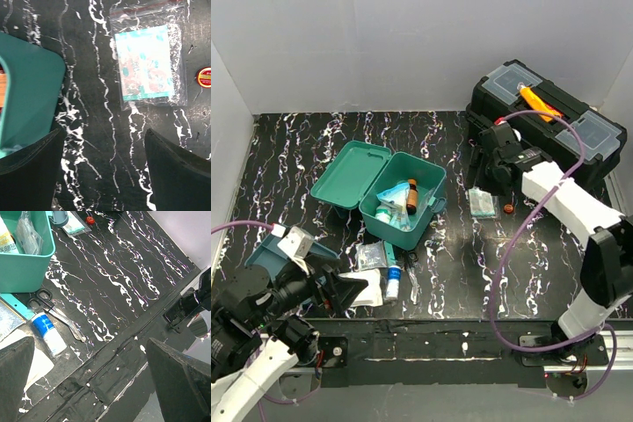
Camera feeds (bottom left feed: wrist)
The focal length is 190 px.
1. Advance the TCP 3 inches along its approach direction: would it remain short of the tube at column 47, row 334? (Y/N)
Y
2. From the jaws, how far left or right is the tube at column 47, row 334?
Best guess: 81 millimetres to the left.
